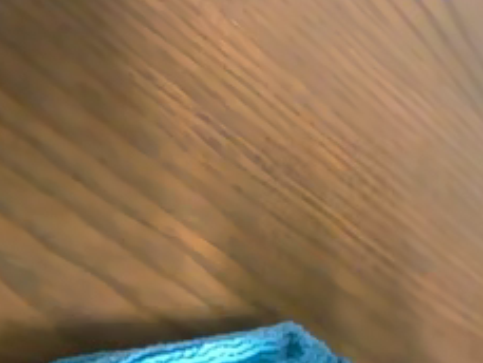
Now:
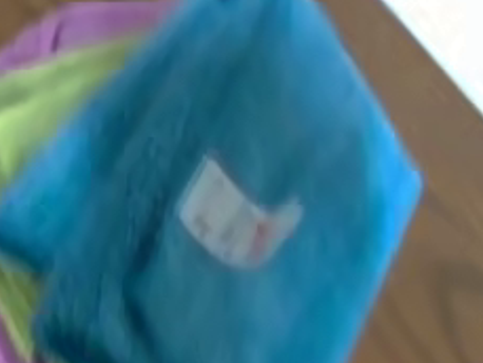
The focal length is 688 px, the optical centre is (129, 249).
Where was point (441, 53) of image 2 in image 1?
out of view
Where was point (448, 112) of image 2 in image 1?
out of view
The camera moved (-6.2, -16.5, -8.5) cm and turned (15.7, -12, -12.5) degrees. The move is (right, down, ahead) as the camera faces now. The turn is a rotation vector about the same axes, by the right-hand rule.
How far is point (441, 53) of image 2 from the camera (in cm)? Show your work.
In image 1: out of view, so can't triangulate
Depth ≈ 38.3 cm
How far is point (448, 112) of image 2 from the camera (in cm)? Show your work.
In image 1: out of view, so can't triangulate
Depth ≈ 38.3 cm
